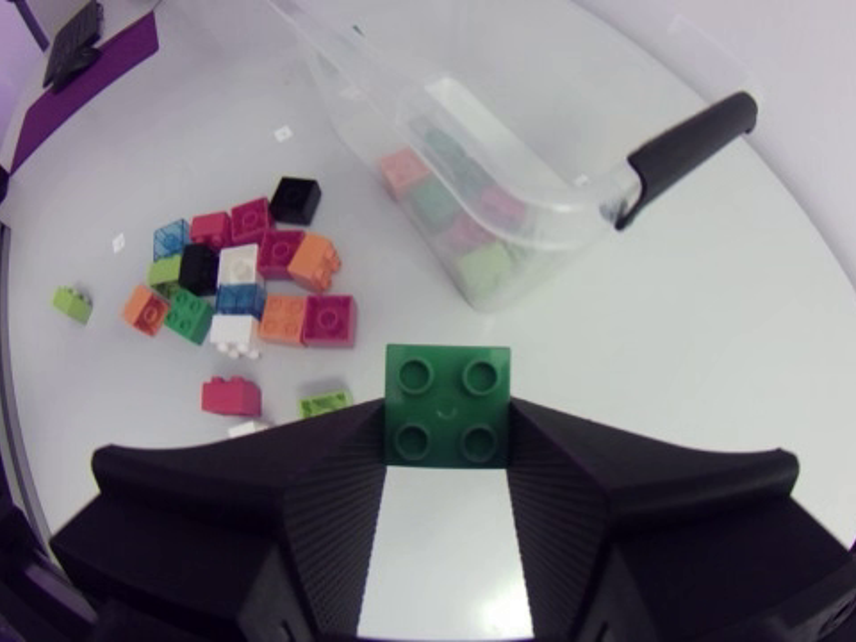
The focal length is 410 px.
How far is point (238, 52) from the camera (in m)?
0.398
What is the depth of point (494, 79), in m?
0.324
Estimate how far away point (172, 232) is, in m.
0.276
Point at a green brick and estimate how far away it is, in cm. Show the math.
Position in the image: (446, 405)
Edge pixels: (446, 468), (448, 347)
Apparent size = sqrt((448 - 446)^2 + (468 - 347)^2) = 121 px
Actual size ≈ 2.9 cm
Depth = focal length * actual size / apparent size = 410 * 2.9 / 121 = 9.8 cm
